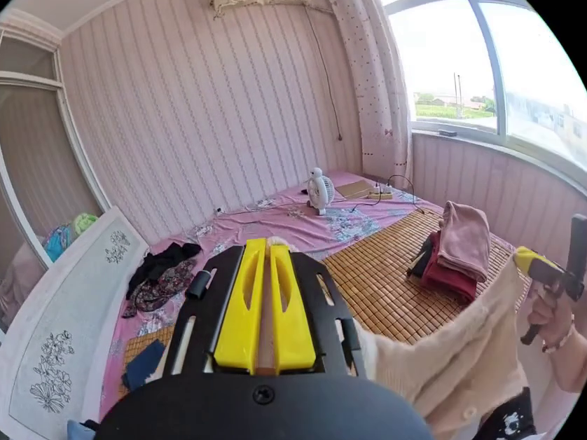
how long is the small fan at pixel (321, 190) actually, not in the image
1.2 feet
What does the small fan at pixel (321, 190) measure across?
0.7 feet
